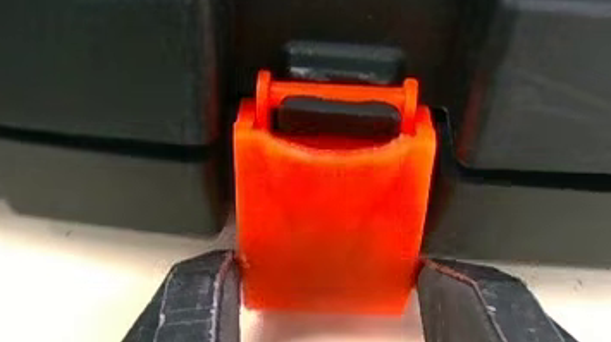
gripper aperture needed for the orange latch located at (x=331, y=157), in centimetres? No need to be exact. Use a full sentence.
The breadth of the orange latch located at (x=331, y=157) is about 3 cm.
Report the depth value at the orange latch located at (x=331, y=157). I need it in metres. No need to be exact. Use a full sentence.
The orange latch located at (x=331, y=157) sits 0.09 m from the camera.
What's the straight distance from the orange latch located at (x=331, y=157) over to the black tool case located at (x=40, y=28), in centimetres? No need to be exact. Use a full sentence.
A string stretched from the orange latch located at (x=331, y=157) to the black tool case located at (x=40, y=28) would measure 4 cm.
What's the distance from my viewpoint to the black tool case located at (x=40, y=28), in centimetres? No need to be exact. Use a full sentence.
In camera coordinates, the black tool case located at (x=40, y=28) has a depth of 8 cm.
